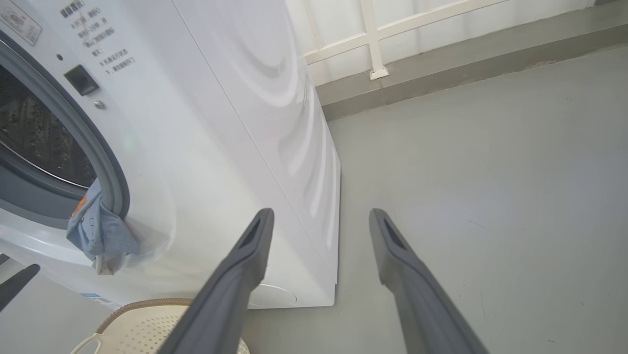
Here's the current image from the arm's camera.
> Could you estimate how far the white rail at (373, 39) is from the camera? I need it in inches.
32.0 in
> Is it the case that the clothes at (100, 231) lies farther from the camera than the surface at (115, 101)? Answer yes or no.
yes
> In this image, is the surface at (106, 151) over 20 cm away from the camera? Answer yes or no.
yes
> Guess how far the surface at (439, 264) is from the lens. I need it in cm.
40.9 cm
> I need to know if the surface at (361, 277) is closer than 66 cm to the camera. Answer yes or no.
yes
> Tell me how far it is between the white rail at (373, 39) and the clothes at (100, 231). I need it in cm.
87.5 cm
